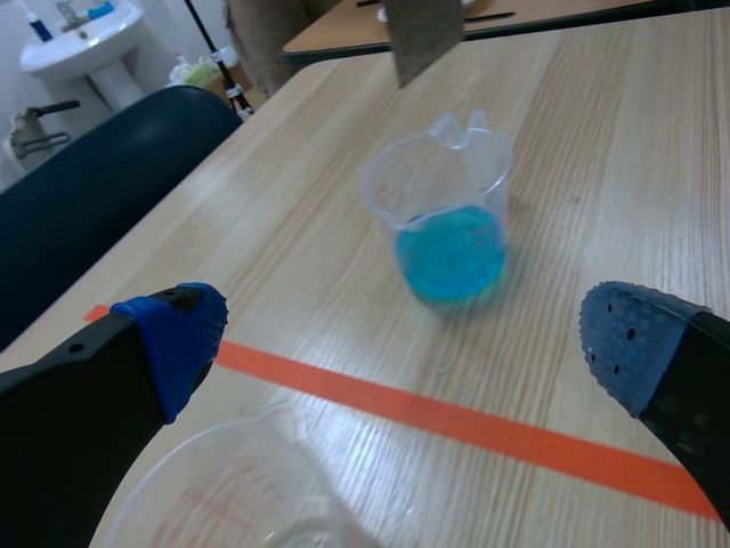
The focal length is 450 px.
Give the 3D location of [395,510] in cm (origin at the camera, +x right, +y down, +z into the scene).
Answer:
(1.4, 11.6, 22.7)

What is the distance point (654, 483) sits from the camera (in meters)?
0.202

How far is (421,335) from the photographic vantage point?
29.8 centimetres

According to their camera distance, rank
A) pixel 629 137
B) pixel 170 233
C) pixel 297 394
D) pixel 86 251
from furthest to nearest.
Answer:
pixel 86 251, pixel 170 233, pixel 629 137, pixel 297 394

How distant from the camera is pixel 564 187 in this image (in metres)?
0.355

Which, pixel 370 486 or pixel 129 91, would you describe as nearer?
pixel 370 486

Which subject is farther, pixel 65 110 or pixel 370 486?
pixel 65 110

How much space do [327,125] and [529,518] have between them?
485mm

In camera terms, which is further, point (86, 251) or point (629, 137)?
point (86, 251)

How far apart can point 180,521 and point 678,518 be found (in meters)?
0.216

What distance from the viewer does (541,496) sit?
21.2 cm

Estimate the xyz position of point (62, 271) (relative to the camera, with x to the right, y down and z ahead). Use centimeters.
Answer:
(-36.5, -1.5, 52.9)

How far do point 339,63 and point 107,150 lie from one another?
36.4 centimetres

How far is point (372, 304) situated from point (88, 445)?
0.260 metres

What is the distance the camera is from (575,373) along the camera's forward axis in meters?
0.248

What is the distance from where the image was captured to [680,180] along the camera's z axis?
0.323 metres

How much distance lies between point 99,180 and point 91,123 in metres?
2.040

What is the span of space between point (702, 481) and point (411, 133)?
1.496ft

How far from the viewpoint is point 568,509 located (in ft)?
0.672

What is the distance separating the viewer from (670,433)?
0.077 meters

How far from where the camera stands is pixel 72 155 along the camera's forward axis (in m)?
0.565

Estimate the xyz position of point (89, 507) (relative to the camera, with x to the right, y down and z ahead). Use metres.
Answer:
(-0.047, 0.038, 0.075)

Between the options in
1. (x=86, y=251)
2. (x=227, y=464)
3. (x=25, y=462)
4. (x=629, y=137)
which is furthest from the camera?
(x=86, y=251)
